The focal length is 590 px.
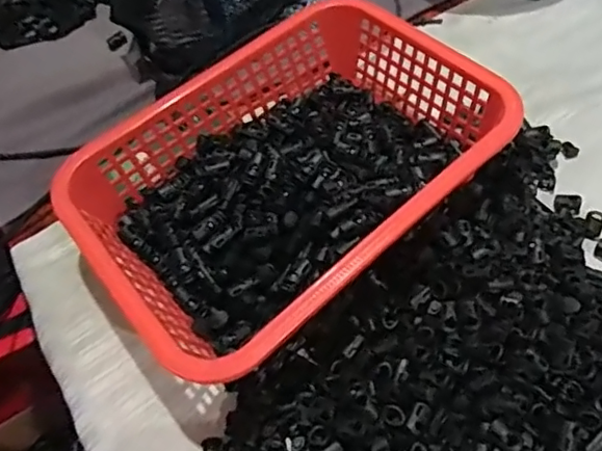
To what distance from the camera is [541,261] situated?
0.401 meters

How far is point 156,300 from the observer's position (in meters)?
0.403

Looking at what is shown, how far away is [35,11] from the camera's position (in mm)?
680

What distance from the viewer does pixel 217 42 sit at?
55.8 centimetres

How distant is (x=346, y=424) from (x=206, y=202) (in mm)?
198

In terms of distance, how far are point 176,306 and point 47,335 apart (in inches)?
4.21

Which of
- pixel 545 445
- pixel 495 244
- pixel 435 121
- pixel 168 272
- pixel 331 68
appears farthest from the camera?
pixel 331 68

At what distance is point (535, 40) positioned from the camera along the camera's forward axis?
0.554 metres

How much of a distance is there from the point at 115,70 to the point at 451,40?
1.104 feet

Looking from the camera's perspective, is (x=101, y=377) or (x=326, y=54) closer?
(x=101, y=377)

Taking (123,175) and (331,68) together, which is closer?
(123,175)

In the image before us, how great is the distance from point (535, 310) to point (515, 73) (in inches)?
9.92

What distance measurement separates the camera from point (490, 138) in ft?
1.288

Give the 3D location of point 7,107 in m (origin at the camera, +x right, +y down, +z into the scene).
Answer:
(-0.274, -0.112, 0.569)

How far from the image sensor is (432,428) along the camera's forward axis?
0.361 metres

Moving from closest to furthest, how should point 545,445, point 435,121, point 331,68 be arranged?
point 545,445
point 435,121
point 331,68

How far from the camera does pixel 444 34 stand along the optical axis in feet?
1.885

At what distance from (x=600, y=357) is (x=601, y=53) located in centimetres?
31.9

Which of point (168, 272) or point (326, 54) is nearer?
point (168, 272)

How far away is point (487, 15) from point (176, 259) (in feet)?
1.327

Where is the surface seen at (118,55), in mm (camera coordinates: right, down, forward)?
(-187, -175, 610)

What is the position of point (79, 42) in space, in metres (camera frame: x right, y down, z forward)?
(-0.227, -0.190, 0.615)

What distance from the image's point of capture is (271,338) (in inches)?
13.60
